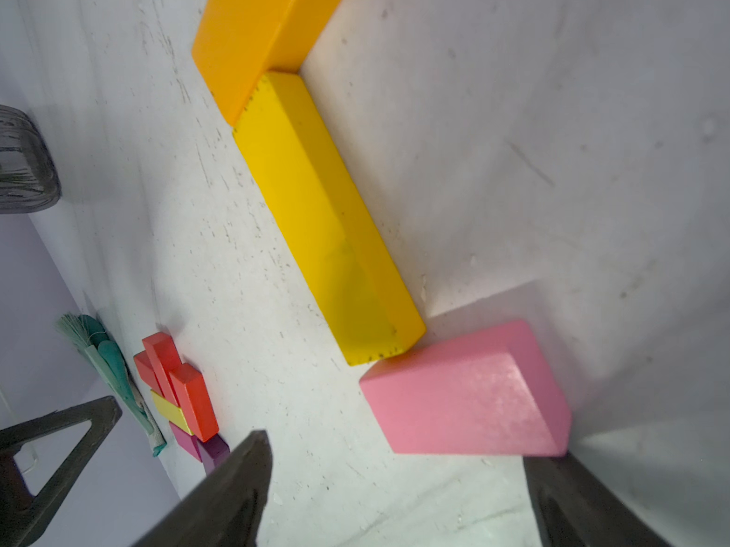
* **the light pink block at x=470, y=394 depth:** 9 centimeters.
* **forward reach from the gripper tips to the long yellow block at x=280, y=134:** 4 centimeters.
* **shift to point the fingers at the long yellow block at x=280, y=134:** 4 centimeters to the left / 8 centimeters up.
* **wrist-cam TCP alignment to the light pink block at x=470, y=394:** 2 centimeters to the right / 2 centimeters up.
